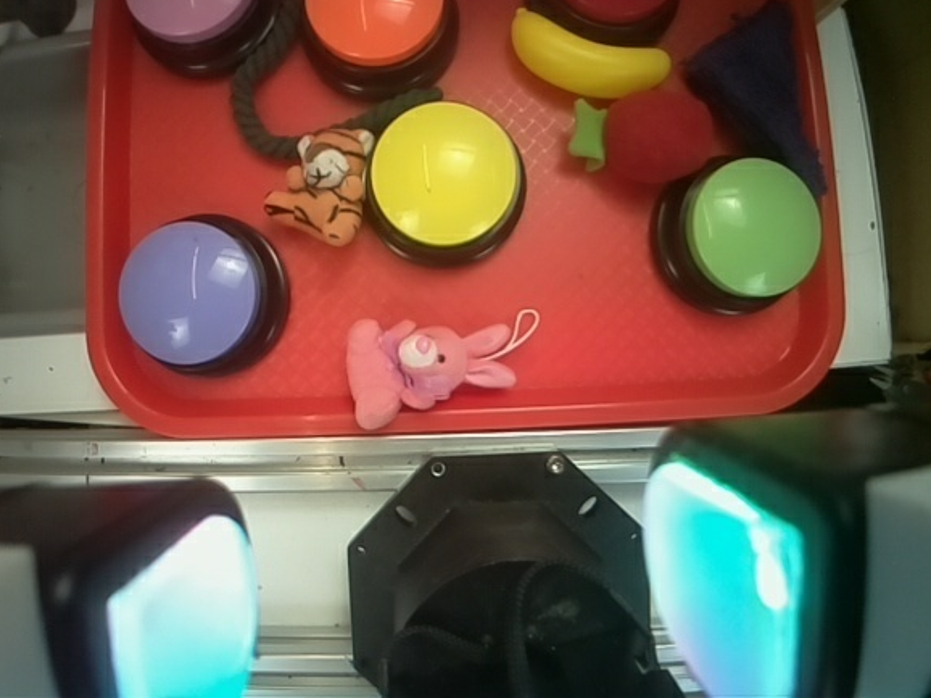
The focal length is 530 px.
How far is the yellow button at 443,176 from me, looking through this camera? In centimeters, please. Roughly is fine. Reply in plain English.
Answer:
Seen from the camera, the yellow button at 443,176 lies at a depth of 26 cm.
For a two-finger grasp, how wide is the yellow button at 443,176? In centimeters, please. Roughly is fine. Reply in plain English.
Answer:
The yellow button at 443,176 is roughly 8 cm across.
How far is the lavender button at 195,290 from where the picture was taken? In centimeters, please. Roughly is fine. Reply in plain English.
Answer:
Seen from the camera, the lavender button at 195,290 lies at a depth of 26 cm.
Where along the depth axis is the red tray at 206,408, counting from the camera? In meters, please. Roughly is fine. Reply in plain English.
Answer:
The distance between the lens and the red tray at 206,408 is 0.28 m.
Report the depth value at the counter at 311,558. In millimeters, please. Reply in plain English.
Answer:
The z-distance from the camera to the counter at 311,558 is 282 mm.
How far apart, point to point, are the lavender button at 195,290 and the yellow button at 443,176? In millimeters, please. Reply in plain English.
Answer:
The actual distance between the lavender button at 195,290 and the yellow button at 443,176 is close to 134 mm.
